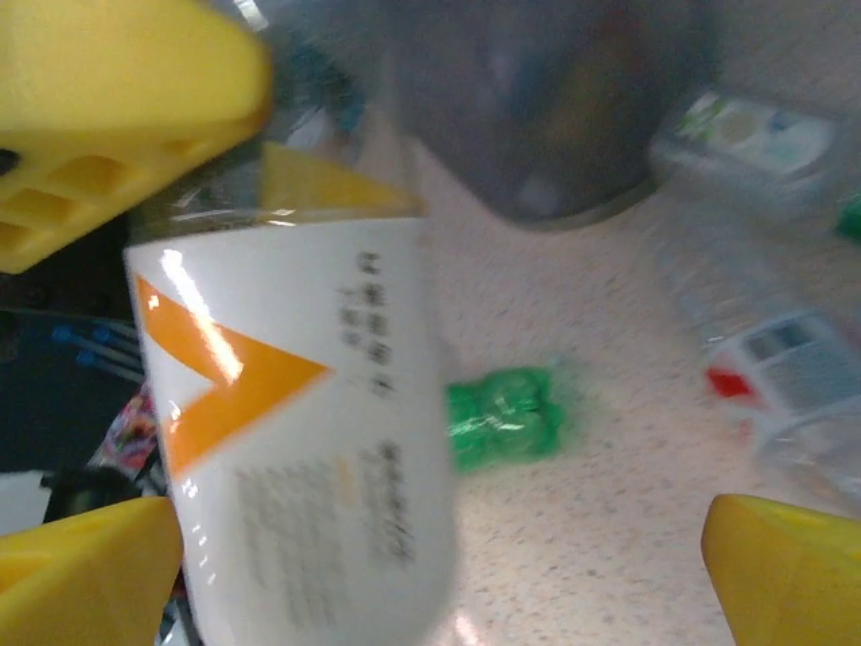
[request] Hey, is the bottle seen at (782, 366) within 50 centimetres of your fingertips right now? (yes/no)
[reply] yes
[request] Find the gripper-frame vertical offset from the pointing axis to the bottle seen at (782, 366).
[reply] down by 4.5 centimetres
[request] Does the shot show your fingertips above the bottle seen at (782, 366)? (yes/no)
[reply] no
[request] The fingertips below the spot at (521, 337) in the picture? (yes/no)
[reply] yes
